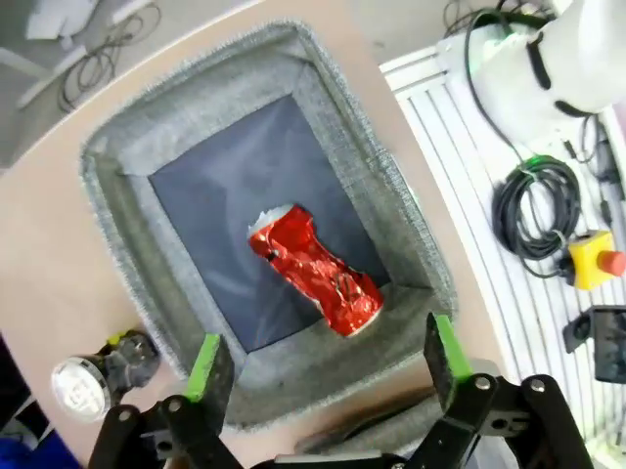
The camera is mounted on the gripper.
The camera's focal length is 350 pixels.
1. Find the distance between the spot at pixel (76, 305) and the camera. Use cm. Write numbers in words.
thirty-four centimetres
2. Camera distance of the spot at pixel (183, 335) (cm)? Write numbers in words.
twenty-nine centimetres
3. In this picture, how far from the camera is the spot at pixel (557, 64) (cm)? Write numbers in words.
twenty-seven centimetres
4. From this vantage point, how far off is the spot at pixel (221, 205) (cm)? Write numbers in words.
thirty-three centimetres
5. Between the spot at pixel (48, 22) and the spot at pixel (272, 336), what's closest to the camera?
the spot at pixel (272, 336)
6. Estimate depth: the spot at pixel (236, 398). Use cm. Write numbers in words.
thirty centimetres
